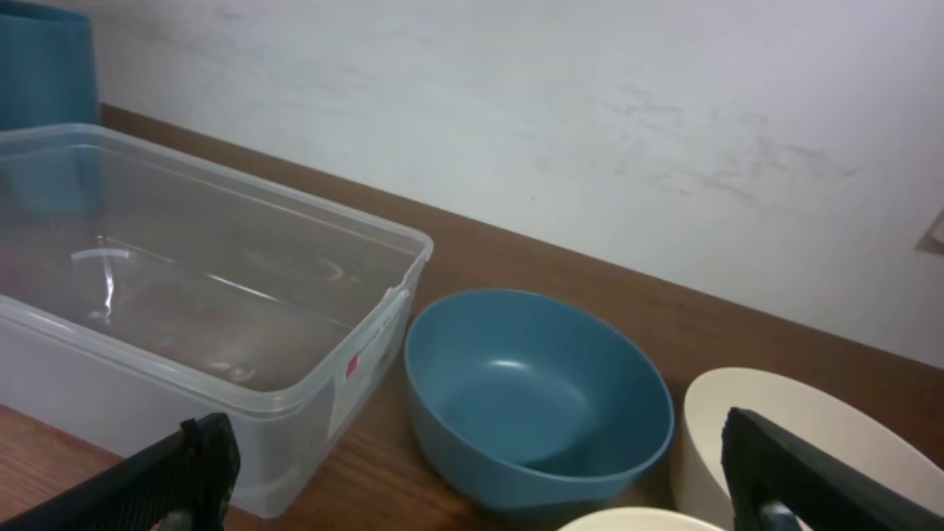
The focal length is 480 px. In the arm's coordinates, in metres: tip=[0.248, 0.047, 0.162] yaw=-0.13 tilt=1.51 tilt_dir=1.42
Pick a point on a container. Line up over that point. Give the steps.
Container: pixel (208, 294)
Where the gripper would land: below the picture
Error right in the picture ≈ -0.182 m
Error up in the picture ≈ 0.265 m
Picture right, in the arm's axes = (cos(yaw), sin(yaw)) = (cos(-0.13), sin(-0.13)) = (0.992, -0.130)
Picture up, in the arm's axes = (-sin(yaw), cos(yaw)) = (0.130, 0.992)
Move = error right × picture right + error up × picture up = -0.182 × (0.992, -0.130) + 0.265 × (0.130, 0.992) = (-0.146, 0.287) m
Target = tip + move = (0.248, 0.047) + (-0.146, 0.287) = (0.102, 0.334) m
Distance to move = √((-0.146)² + 0.287²) = 0.322 m
Lined up already (within 0.02 m)? 0.322 ≥ 0.02, so no
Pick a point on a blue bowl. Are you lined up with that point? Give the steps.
Blue bowl: pixel (542, 403)
Where the gripper would land: below the picture
Error right in the picture ≈ 0.092 m
Error up in the picture ≈ 0.201 m
Picture right, in the arm's axes = (cos(yaw), sin(yaw)) = (cos(-0.13), sin(-0.13)) = (0.992, -0.130)
Picture up, in the arm's axes = (-sin(yaw), cos(yaw)) = (0.130, 0.992)
Move = error right × picture right + error up × picture up = 0.092 × (0.992, -0.130) + 0.201 × (0.130, 0.992) = (0.117, 0.187) m
Target = tip + move = (0.248, 0.047) + (0.117, 0.187) = (0.365, 0.234) m
Distance to move = √(0.117² + 0.187²) = 0.221 m
Lined up (within 0.02 m)? 0.221 ≥ 0.02, so no
